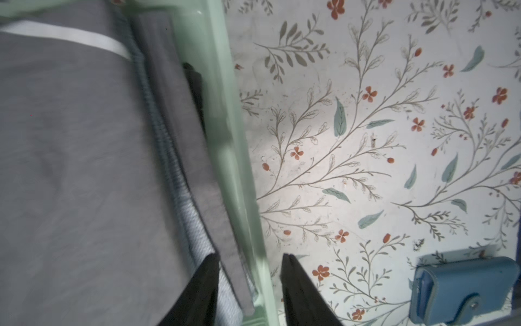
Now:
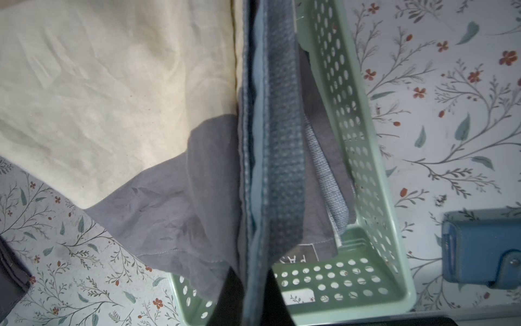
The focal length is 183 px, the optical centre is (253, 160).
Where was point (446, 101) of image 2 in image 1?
[440, 137]
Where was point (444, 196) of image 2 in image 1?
[422, 239]
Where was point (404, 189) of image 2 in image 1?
[388, 235]
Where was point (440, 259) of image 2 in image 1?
[409, 302]
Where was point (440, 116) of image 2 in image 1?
[432, 155]
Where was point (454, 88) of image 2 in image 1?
[450, 123]
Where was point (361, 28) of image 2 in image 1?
[367, 25]
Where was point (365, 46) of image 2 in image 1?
[368, 53]
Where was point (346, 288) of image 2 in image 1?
out of view
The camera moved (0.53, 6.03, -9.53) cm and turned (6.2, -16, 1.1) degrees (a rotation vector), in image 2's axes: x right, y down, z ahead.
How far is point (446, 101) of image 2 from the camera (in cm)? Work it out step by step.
Match in image 1: (440, 137)
Lens distortion: small
With the camera's turn undone = (440, 137) rotated by (-6.2, 16, -1.1) degrees = (587, 145)
Parallax in x = 587 - 446 = 141 px
Pixels from centre = 587 - 253 = 334 px
Depth = (focal length * move right - pixels from centre * move ahead) / parallax = (183 * 0.53 - 334 * (-9.53)) / 141 = (96.99 - (-3183.02)) / 141 = 3280.01 / 141 = 23.3 cm
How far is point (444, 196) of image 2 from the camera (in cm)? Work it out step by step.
Match in image 1: (422, 239)
Lens distortion: small, but non-square pixels can throw off triangulation
Estimated depth ~ 23.8 cm
